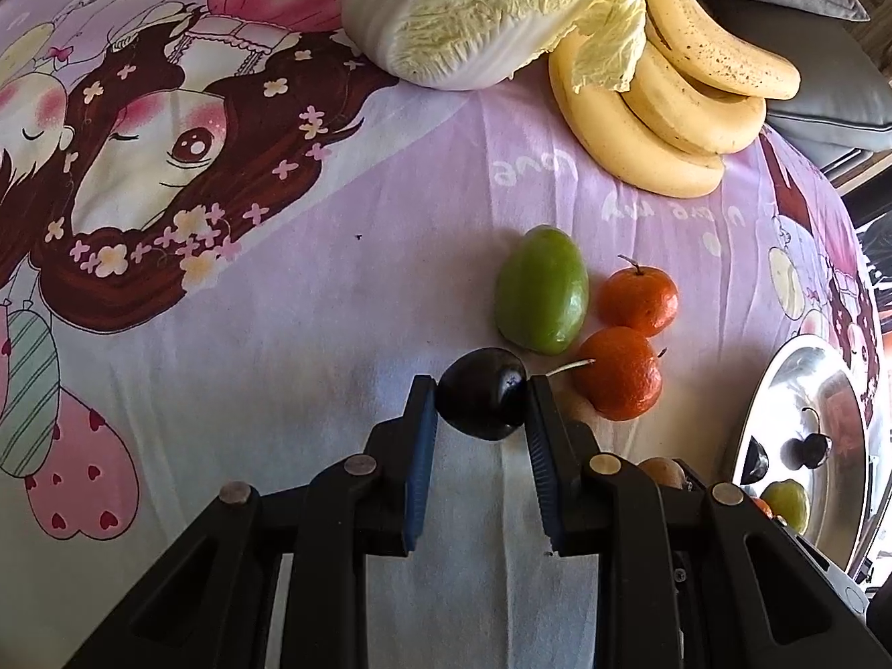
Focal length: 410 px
How wide does the hand have to open to take the green fruit at (543,283) in mm?
The span of the green fruit at (543,283) from edge to edge is 37 millimeters.

Give me the range from the camera to the green fruit at (543,283). Use mm.
In this image, the depth of the green fruit at (543,283) is roughly 150 millimeters.

How far away does the steel bowl sit from the point where this was shot in mm?
From the viewpoint of this photo, the steel bowl is 230 millimeters away.

